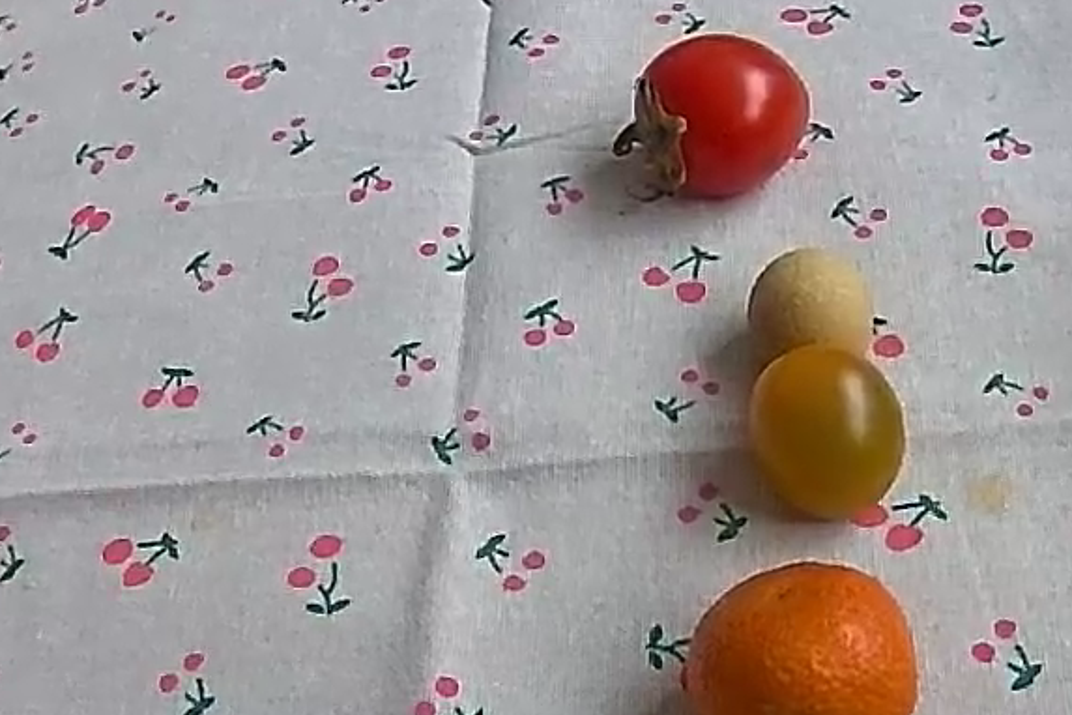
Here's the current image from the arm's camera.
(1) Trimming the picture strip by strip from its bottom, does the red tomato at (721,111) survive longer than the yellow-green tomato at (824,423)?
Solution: yes
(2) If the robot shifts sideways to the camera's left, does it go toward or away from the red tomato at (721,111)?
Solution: away from
